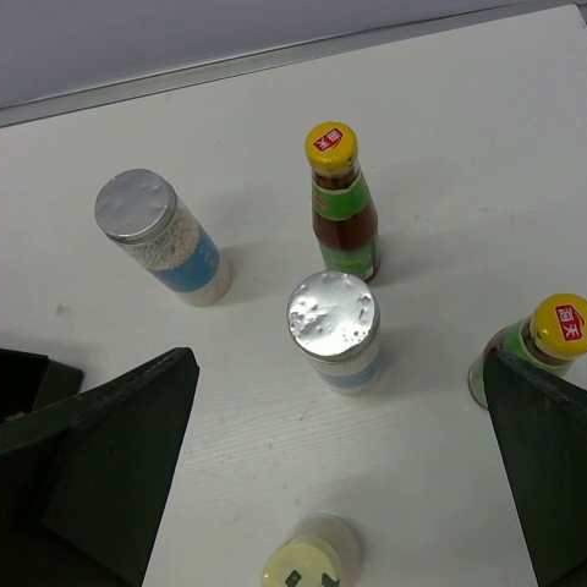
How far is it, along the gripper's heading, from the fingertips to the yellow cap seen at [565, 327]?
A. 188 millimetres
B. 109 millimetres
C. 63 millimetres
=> C. 63 millimetres
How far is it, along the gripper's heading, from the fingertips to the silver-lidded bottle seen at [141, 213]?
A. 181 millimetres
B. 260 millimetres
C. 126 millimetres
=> A. 181 millimetres
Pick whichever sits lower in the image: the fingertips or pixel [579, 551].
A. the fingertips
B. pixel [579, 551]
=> B. pixel [579, 551]
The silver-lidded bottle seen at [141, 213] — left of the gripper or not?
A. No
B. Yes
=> B. Yes
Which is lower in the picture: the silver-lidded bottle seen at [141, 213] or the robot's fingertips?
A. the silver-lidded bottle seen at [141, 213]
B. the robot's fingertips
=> B. the robot's fingertips
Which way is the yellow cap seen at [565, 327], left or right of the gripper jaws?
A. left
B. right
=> B. right
